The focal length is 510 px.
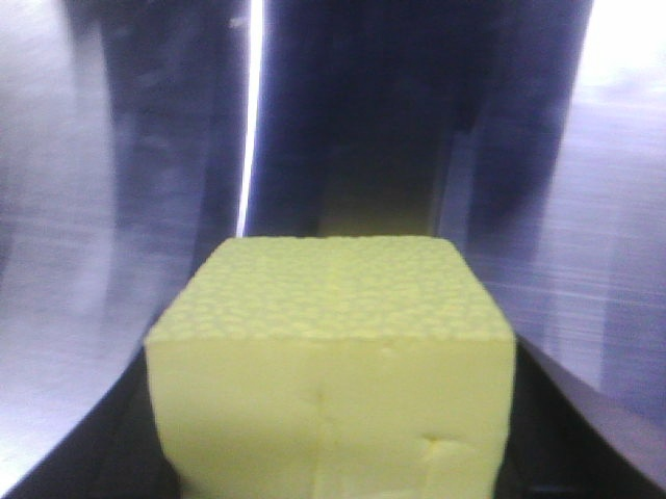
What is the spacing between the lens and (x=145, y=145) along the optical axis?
0.213 m

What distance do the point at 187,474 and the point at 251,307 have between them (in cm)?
2.7

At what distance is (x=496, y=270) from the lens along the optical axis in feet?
0.673

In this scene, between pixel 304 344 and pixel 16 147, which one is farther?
pixel 16 147

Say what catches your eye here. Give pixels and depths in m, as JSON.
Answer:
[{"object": "bright yellow foam cube", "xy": [331, 352], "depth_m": 0.073}]

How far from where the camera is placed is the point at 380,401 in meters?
0.075

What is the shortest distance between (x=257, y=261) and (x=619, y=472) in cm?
6.7

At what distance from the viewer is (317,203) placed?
0.684 feet

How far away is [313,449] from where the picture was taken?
77 mm

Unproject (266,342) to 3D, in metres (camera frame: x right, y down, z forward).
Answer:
(-0.009, 0.016, 0.073)

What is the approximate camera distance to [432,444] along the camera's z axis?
0.255ft

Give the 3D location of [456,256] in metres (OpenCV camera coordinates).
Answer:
(0.025, 0.005, 0.102)

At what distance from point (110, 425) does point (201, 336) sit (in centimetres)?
2.3

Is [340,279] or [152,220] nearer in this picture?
[340,279]

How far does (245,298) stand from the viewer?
3.38 inches

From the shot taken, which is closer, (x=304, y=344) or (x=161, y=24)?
(x=304, y=344)

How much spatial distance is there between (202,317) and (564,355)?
17.0 centimetres

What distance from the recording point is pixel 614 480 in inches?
2.63
